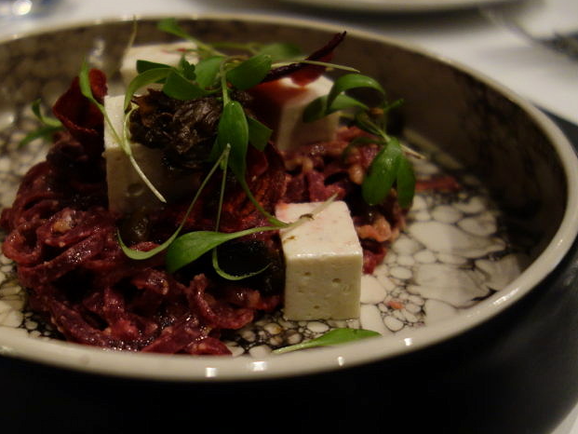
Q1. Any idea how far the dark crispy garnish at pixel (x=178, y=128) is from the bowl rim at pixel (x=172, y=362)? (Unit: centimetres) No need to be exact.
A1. That's roughly 8 cm.

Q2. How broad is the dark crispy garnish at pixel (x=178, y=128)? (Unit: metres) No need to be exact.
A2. I'd estimate 0.02 m.

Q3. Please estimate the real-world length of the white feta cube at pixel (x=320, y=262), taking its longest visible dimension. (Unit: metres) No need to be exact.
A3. I make the white feta cube at pixel (x=320, y=262) about 0.03 m.

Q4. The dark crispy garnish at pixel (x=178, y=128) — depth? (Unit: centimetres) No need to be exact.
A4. 25 cm, roughly.

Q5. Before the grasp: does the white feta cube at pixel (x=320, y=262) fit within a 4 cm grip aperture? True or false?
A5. True

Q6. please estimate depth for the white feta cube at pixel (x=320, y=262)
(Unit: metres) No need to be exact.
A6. 0.25 m, roughly.

